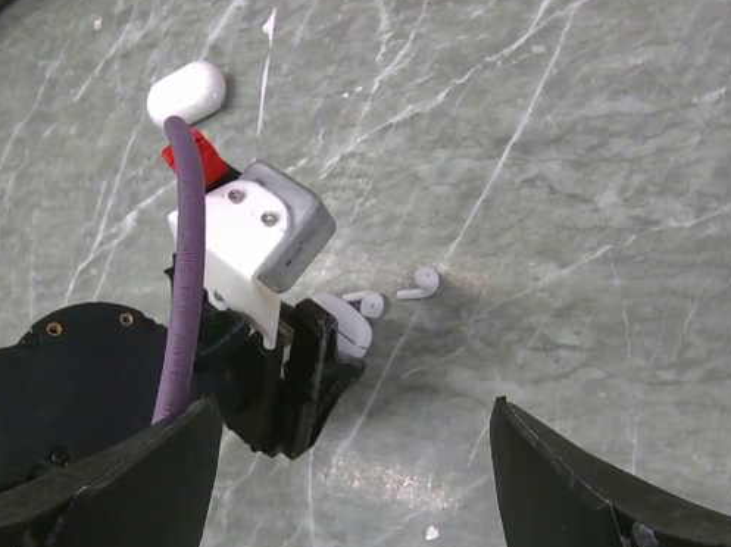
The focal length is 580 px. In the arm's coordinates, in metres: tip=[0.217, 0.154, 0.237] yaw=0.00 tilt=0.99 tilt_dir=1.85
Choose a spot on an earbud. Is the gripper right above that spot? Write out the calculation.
Earbud: at (425, 275)
Where the gripper would land: (508, 394)
Error right in the picture ~ -0.049 m
Error up in the picture ~ 0.075 m
Picture right, in the arm's axes = (cos(yaw), sin(yaw)) = (cos(0.00), sin(0.00)) = (1.000, 0.000)
Picture up, in the arm's axes = (-sin(yaw), cos(yaw)) = (0.000, 1.000)
Move = error right * picture right + error up * picture up = -0.049 * (1.000, 0.000) + 0.075 * (0.000, 1.000) = (-0.049, 0.075) m
Target = tip + move = (0.217, 0.154) + (-0.049, 0.075) = (0.168, 0.229) m
Length of the move = sqrt((-0.049)**2 + 0.075**2) = 0.090 m
Lined up (within 0.02 m)? 0.090 >= 0.02, so no
